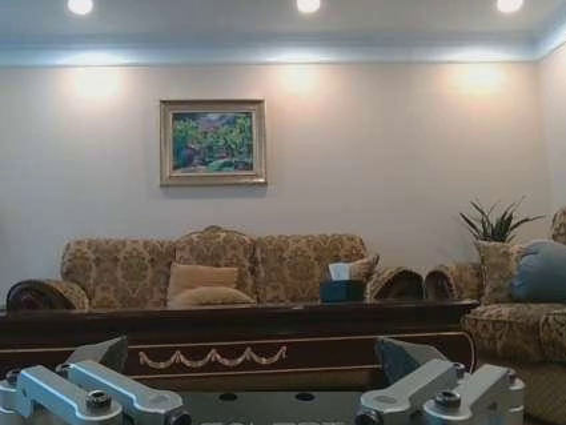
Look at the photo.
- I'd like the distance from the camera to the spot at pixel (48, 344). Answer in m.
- 1.52m.
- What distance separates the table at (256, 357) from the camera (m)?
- 1.62m.
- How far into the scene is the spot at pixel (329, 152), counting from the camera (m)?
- 4.08m.
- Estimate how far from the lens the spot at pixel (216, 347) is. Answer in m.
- 1.60m.
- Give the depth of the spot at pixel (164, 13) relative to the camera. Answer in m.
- 3.73m.
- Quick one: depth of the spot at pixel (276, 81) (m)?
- 4.12m.
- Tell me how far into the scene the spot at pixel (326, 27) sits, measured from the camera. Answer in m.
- 4.12m.
